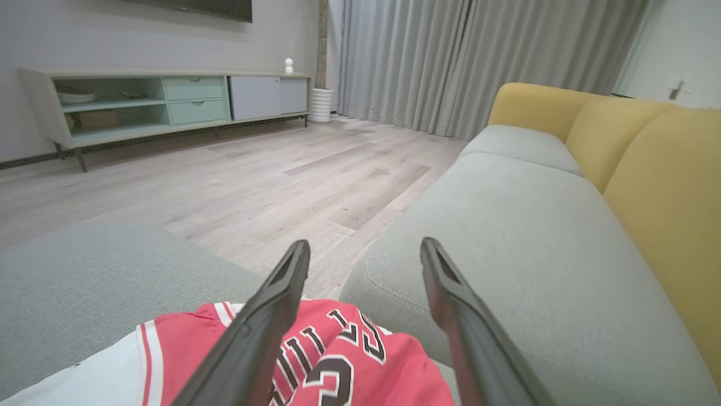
Q1. What is the distance between the camera and the jersey seen at (338, 361)?
A1. 0.23 m

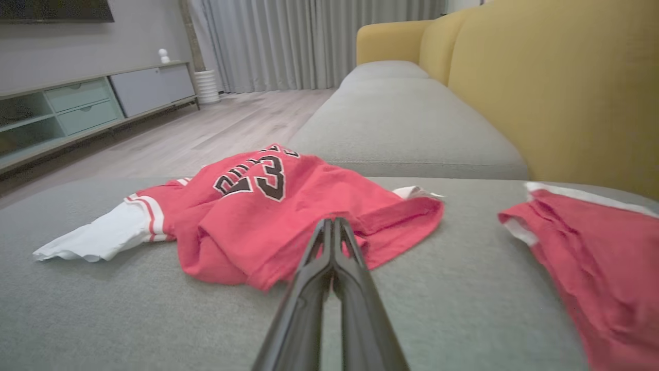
Q2. What is the distance between the camera and the garment seen at (268, 216)?
A2. 0.26 m

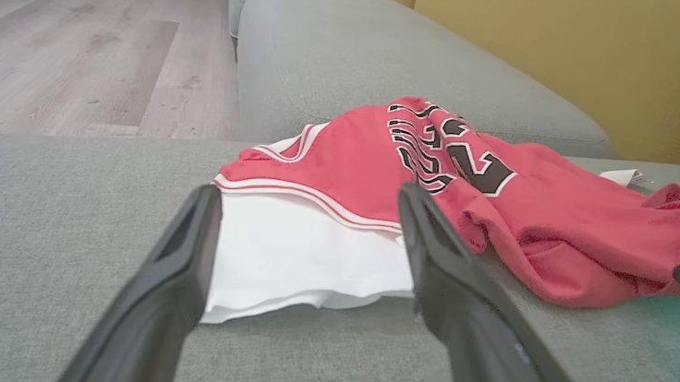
Q3. What is the distance between the camera and the back cushions seen at (640, 22)?
A3. 0.76 m

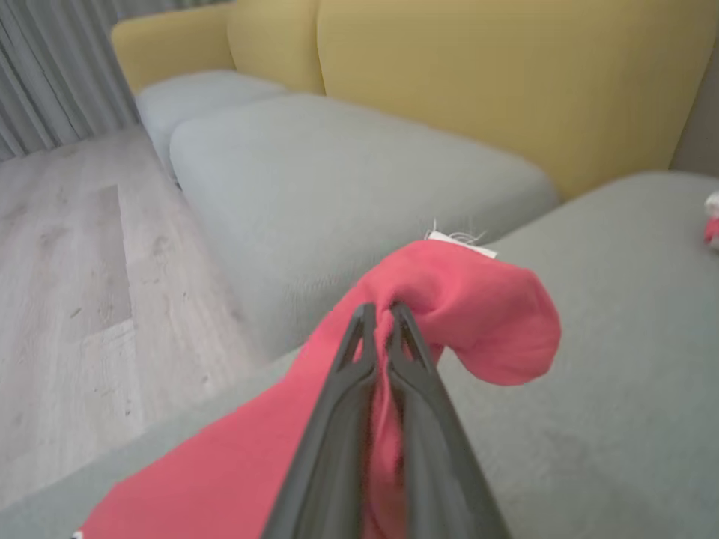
Q4. What is the distance between the camera and the wooden floor seen at (14, 261)?
A4. 1.37 m

